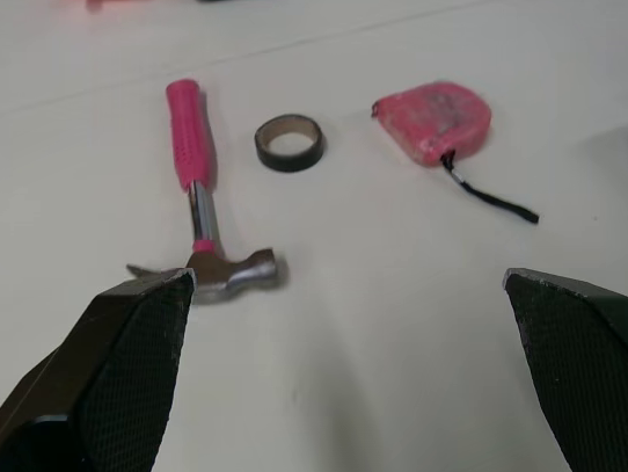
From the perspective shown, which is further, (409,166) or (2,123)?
(2,123)

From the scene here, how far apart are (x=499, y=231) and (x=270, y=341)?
12.9 cm

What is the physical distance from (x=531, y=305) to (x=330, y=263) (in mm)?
142

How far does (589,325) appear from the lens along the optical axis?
0.073 metres

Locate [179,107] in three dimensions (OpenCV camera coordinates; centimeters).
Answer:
(-8.9, -8.4, 30.1)

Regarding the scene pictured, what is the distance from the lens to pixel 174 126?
0.292 meters

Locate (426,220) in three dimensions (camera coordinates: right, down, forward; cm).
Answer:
(6.0, -0.8, 24.3)

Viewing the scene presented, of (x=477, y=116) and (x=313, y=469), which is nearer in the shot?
(x=313, y=469)

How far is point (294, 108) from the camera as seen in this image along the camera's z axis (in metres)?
0.311

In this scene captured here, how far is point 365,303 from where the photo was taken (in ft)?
0.701

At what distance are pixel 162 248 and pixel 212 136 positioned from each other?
9.3 cm

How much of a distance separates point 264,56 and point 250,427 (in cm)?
27.7

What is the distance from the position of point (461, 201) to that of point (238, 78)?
0.188 meters

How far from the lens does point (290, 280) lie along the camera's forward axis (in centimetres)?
22.5

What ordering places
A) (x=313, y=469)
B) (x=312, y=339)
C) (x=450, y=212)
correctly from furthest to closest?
(x=450, y=212) > (x=312, y=339) > (x=313, y=469)

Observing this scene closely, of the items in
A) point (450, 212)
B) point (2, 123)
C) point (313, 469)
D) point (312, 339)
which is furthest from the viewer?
point (2, 123)

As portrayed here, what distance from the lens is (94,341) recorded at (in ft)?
0.211

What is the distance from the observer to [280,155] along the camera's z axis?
269mm

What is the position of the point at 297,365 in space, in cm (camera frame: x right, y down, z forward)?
(-0.7, 5.7, 19.8)

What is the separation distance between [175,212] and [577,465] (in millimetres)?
224

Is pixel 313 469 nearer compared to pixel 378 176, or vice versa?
pixel 313 469

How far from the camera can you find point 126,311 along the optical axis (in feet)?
0.232

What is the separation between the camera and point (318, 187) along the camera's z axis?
10.41 inches
